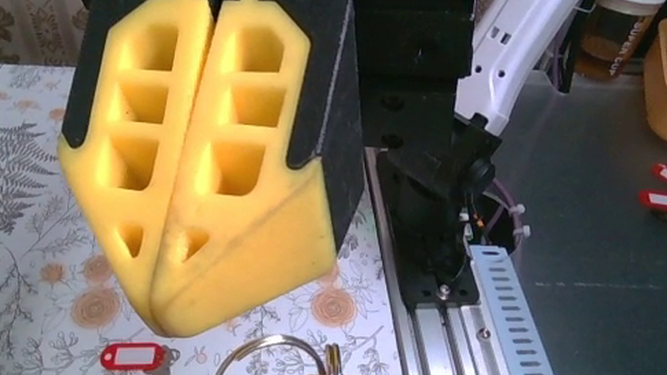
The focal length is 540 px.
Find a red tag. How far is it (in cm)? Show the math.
Position in the image: (120, 357)
Edges: (101, 356), (162, 356)
Apparent size = 162 − 101 = 61 px
True size ≈ 4.9 cm
Distance = focal length × true size / apparent size = 540 × 4.9 / 61 = 43.4 cm
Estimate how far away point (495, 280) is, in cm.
51.7
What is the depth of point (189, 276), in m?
0.091
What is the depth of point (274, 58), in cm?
10.4
